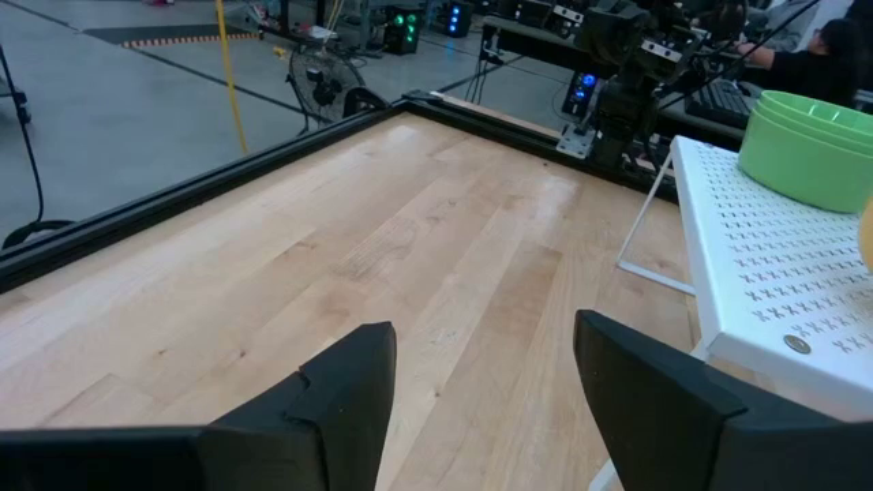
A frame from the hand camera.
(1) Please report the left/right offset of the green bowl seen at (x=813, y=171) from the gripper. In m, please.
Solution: right by 0.275 meters
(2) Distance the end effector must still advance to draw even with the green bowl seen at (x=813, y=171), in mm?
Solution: 240 millimeters
